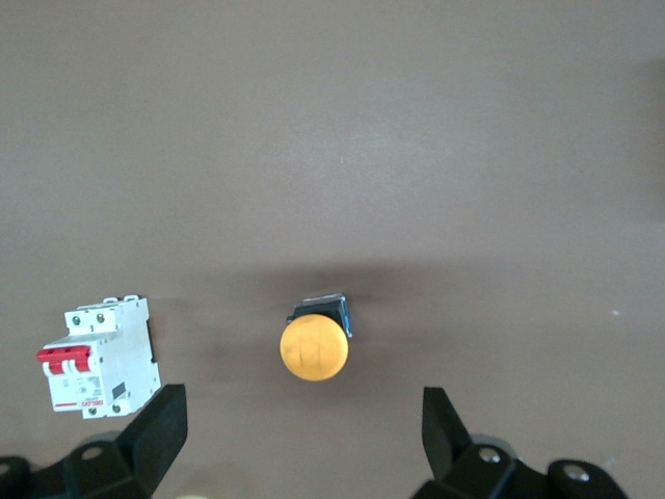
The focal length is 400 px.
- Give me the range from the camera to the yellow button.
- 23 centimeters.
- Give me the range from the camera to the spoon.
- No spoon in view, so I can't say.
- Does this frame include the breaker? Return a boolean.
- true
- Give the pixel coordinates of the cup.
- I can't find the cup in this picture.
